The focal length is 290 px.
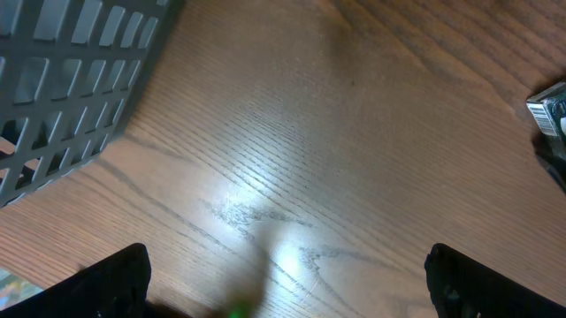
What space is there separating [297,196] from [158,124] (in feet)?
0.534

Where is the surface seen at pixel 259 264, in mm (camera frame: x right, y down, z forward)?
(-29, 119, 326)

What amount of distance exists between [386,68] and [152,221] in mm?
298

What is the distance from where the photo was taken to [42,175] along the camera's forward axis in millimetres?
203

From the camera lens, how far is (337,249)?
307mm

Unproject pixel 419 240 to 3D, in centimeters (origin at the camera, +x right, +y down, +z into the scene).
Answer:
(13.7, 8.3, 29.2)

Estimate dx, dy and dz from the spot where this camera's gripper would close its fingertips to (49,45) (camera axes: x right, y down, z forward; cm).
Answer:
(-11.8, -9.2, 4.8)

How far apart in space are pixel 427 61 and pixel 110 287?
0.270 meters

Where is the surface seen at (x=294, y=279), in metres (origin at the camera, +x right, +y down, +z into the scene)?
(0.011, 0.136, 0.325)

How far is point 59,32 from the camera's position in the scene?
0.474ft

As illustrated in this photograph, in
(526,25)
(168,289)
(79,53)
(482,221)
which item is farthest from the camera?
(168,289)

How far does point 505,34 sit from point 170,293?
44.0cm

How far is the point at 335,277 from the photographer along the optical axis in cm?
31.6

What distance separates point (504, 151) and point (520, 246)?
10.0cm

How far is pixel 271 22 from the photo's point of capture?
0.257 metres

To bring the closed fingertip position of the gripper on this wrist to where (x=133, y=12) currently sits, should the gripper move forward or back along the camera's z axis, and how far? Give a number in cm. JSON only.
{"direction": "forward", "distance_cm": 9.4}

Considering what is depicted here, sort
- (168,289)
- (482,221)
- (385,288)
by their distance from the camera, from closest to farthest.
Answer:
(482,221) → (385,288) → (168,289)

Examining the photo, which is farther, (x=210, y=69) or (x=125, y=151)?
(x=125, y=151)

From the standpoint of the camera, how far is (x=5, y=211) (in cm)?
35.8

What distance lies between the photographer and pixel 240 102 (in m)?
0.280

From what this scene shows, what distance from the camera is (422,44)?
0.805ft

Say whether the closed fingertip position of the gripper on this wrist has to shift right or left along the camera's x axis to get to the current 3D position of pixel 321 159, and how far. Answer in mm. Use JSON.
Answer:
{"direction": "right", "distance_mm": 37}

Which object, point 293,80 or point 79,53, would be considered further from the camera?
point 293,80

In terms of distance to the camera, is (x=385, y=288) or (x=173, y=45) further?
(x=385, y=288)

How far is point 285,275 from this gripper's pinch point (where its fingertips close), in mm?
250

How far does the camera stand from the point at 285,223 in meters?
0.308

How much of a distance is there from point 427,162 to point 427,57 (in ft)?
0.309
